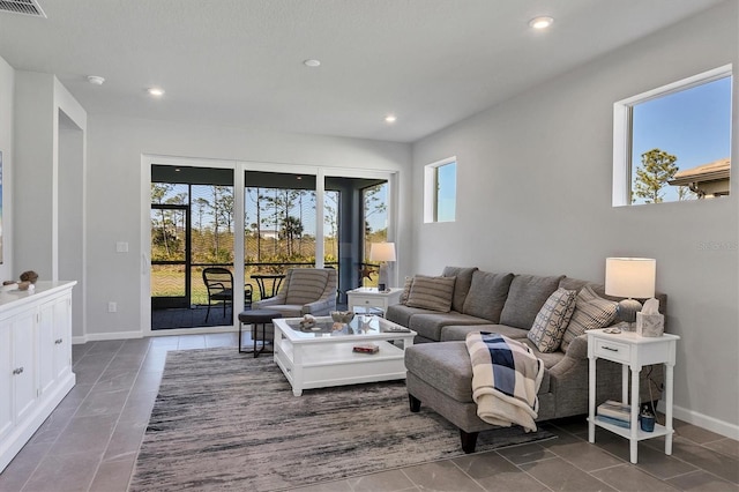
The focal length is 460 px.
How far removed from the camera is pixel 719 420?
2.88 metres

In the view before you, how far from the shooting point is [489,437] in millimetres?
2812

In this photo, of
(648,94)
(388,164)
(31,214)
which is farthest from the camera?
(388,164)

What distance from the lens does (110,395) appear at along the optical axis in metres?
3.56

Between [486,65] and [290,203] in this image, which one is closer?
[486,65]

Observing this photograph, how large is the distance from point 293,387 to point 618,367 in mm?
2285

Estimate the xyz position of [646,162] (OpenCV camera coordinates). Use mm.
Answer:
(2133, -646, 3535)

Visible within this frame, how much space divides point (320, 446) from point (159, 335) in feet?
12.8

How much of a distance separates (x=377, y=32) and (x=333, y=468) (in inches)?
112

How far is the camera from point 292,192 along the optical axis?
646cm

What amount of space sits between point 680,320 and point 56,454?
3.96m

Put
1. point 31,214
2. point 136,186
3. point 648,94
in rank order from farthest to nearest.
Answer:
point 136,186
point 31,214
point 648,94

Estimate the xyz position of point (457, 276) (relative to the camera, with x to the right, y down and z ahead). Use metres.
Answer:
(0.98, 0.34, 5.10)

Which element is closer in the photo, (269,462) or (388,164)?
(269,462)

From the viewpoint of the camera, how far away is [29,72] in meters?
4.06

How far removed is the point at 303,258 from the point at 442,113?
2769 mm

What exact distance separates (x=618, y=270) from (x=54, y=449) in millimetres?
3531

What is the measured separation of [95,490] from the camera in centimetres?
219

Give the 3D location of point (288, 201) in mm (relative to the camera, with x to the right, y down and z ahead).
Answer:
(-1143, -624, 6438)

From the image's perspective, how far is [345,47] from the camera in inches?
140

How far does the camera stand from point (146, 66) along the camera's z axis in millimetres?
3934

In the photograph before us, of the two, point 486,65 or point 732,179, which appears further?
point 486,65

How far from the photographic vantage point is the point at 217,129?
19.5 ft
